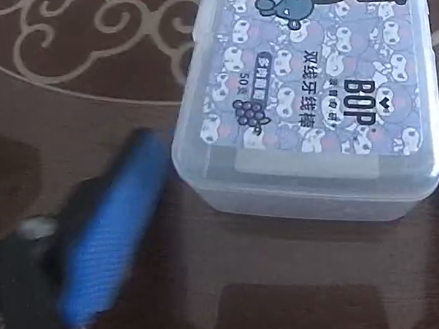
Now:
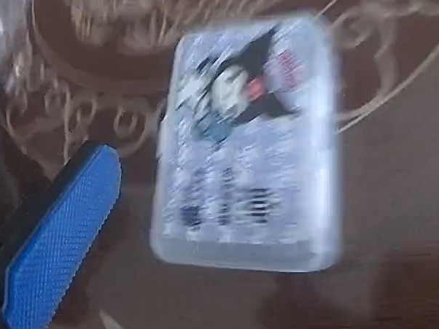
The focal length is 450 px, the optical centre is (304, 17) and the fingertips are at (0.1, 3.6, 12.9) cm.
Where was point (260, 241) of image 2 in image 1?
[366, 149]
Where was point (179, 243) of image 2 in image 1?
[228, 153]
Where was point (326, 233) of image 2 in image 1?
[438, 144]
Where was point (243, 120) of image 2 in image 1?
[329, 0]
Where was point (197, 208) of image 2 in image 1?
[263, 102]
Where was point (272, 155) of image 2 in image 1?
[377, 41]
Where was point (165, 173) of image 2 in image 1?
[207, 55]
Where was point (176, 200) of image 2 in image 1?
[227, 90]
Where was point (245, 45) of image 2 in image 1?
out of view
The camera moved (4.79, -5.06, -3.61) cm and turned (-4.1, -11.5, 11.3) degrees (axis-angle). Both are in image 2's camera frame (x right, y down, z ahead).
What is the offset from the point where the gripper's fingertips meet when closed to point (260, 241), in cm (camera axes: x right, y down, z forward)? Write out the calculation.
Same point in image 1: (366, 149)
Lens distortion: large, but it has little effect on this depth
Corrected for the turn = (366, 149) rotated by (4.1, 11.5, -11.3) degrees = (482, 97)
Parallax in x = 482 - 260 = 222 px
Pixels from centre = 482 - 304 = 178 px
Depth = (focal length * move right - pixels from centre * move ahead) / parallax = (450 * 4.79 - 178 * (-3.61)) / 222 = (2155.5 - (-642.58)) / 222 = 2798.08 / 222 = 12.6 cm
Right of the camera ≈ -1.3 cm
Down from the camera ≈ 6.9 cm
Offset = (right, down, depth) - fingertips = (-1.3, 6.9, 12.6) - (0.1, 3.6, 12.9) = (-1.4, 3.3, -0.3) cm
If I closed now, would that point be between the fingertips? no
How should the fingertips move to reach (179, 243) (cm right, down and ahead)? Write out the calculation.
Same point in image 1: (228, 153)
Lens distortion: too large to triangulate
Depth by eye ≈ 13.0 cm
Right of the camera ≈ -4.1 cm
Down from the camera ≈ 7.4 cm
Offset = (right, down, depth) - fingertips = (-4.1, 7.4, 13.0) - (0.1, 3.6, 12.9) = (-4.2, 3.8, 0.1) cm
If I closed now, would that point be between the fingertips? no
